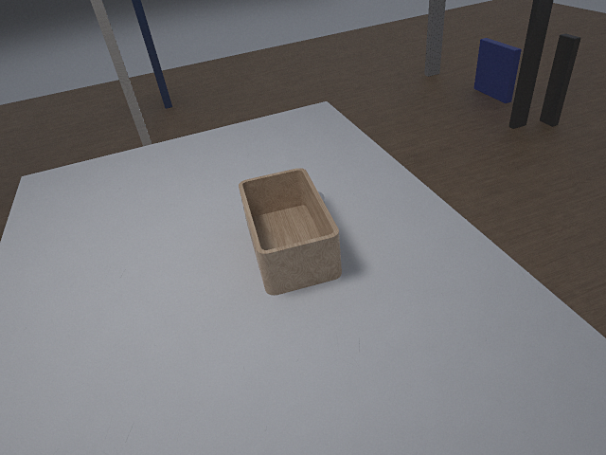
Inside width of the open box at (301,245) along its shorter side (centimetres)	10 cm
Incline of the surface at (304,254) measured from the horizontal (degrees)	90°
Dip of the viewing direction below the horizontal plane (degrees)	37°
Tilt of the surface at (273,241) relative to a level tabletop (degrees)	0°
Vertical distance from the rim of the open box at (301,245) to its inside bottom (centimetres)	7 cm
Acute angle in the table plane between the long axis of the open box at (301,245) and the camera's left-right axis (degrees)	75°
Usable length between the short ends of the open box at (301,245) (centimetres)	18 cm
